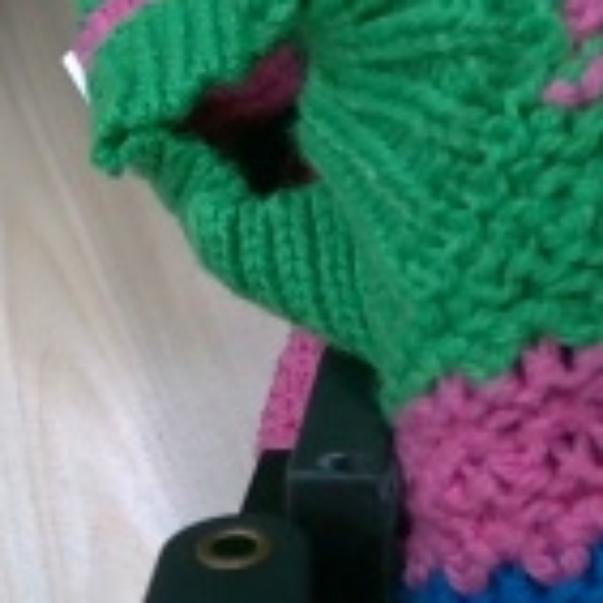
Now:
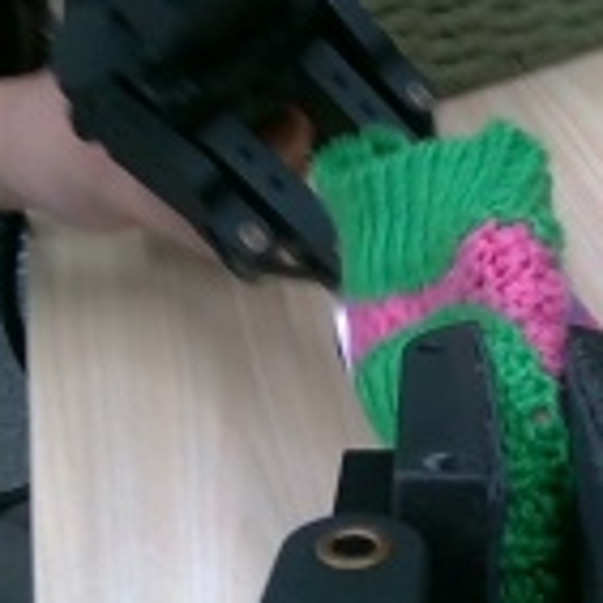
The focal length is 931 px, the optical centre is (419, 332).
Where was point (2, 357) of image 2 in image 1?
out of view
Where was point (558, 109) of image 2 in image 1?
out of view
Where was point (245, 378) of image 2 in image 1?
[30, 160]
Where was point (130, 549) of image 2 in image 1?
out of view
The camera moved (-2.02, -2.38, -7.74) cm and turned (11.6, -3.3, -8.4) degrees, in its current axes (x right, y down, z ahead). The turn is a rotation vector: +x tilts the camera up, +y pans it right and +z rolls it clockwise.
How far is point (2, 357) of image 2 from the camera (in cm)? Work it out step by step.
In image 1: out of view, so can't triangulate
Depth: about 128.5 cm
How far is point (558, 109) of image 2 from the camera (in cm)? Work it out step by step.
In image 1: out of view, so can't triangulate
Depth: about 37.3 cm
